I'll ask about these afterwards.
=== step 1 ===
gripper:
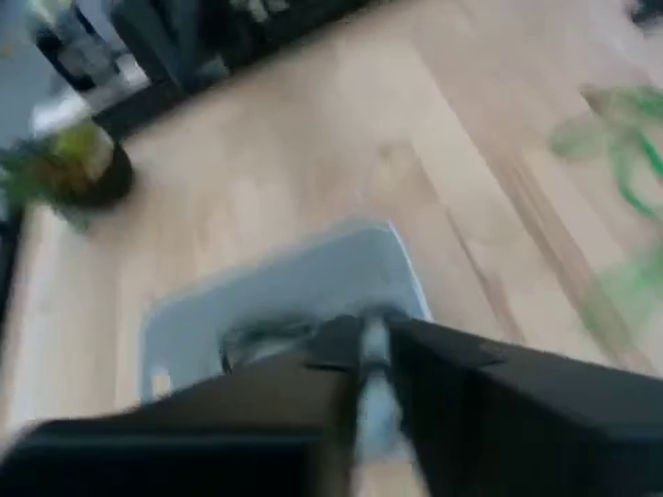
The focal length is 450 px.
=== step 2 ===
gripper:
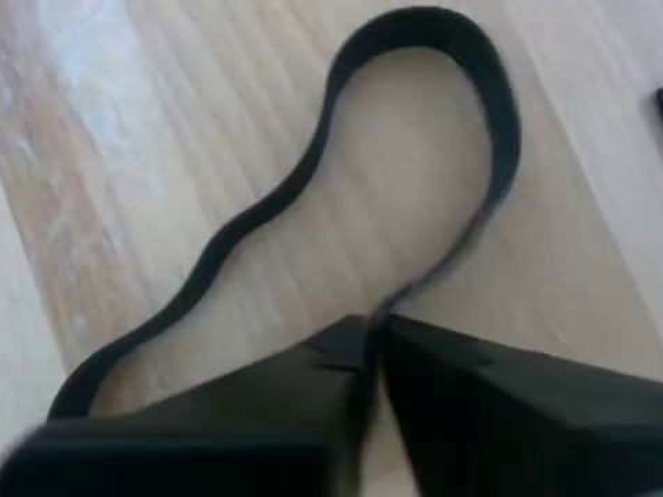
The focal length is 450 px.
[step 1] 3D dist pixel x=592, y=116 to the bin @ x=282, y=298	28.6cm
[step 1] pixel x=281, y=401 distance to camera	4.9cm
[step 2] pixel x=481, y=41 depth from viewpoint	9.7cm
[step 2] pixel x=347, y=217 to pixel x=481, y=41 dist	4.8cm
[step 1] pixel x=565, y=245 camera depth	31.9cm
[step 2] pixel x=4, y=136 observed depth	10.0cm
